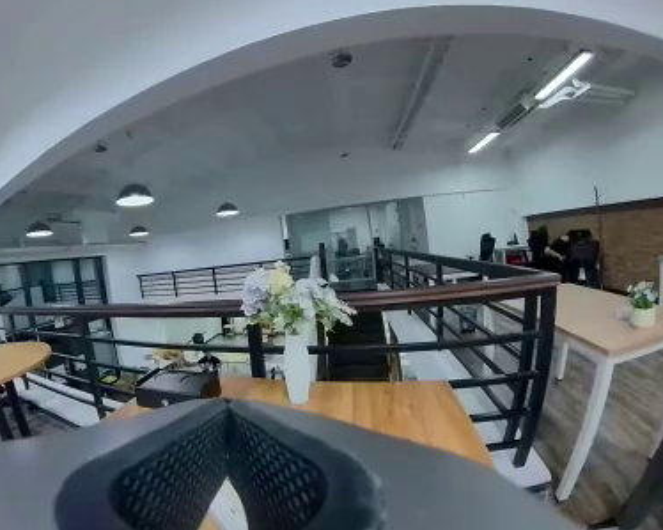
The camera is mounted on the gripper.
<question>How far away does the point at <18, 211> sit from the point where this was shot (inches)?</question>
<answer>The depth is 121.3in.</answer>
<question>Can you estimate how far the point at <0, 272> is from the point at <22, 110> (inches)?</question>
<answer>About 206.5in.</answer>
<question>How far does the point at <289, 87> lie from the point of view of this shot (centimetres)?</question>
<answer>Somewhere near 347.7cm.</answer>
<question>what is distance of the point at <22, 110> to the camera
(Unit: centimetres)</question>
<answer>The camera is 108.9cm from the point at <22, 110>.</answer>
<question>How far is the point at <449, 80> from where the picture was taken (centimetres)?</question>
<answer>About 377.1cm.</answer>
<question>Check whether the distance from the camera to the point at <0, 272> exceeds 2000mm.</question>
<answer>yes</answer>
